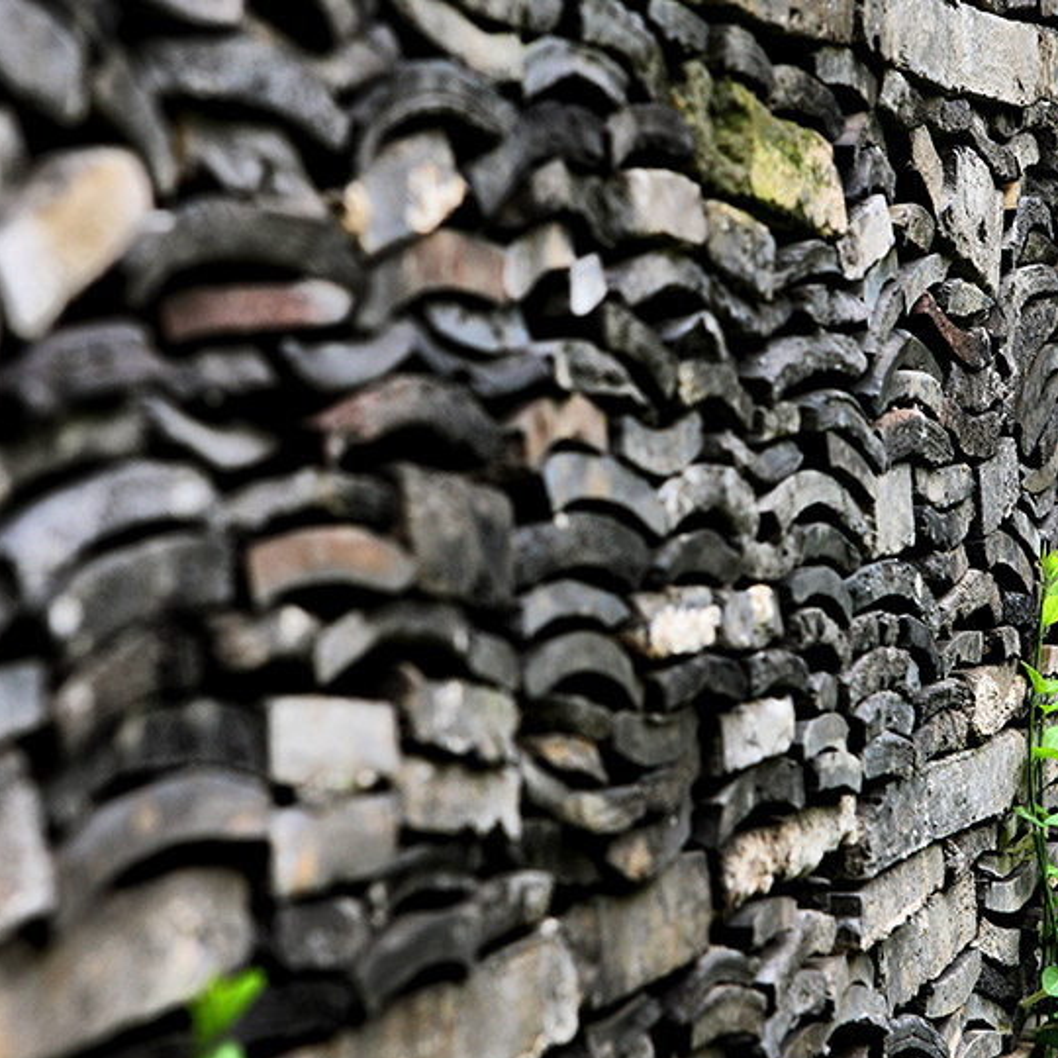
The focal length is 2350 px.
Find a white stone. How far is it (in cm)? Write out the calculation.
Position in the image: (67, 232)
Opposite edges: (6, 312), (128, 151)
Size in pixels = sqrt((128 - 6)**2 + (312 - 151)**2) = 202 px
True size ~ 15.0 cm
Depth = focal length * true size / size in pixels = 2350 * 15.0 / 202 = 174.5 cm
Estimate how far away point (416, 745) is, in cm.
210.8
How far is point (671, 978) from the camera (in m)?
2.60
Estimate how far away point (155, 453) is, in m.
1.84
